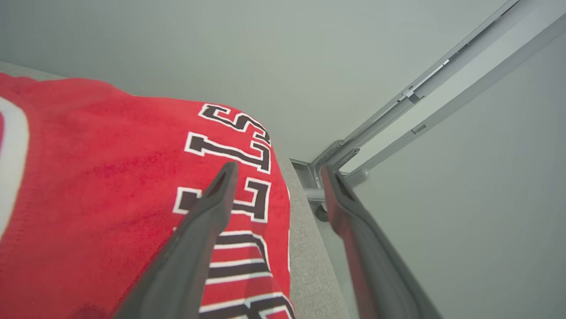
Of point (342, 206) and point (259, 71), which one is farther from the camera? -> point (259, 71)
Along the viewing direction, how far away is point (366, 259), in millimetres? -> 62 mm
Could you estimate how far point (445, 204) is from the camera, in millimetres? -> 500 mm
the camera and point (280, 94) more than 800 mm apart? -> no
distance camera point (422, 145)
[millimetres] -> 563 mm
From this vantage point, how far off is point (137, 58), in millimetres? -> 414 mm
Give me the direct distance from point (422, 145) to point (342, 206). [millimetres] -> 601 mm
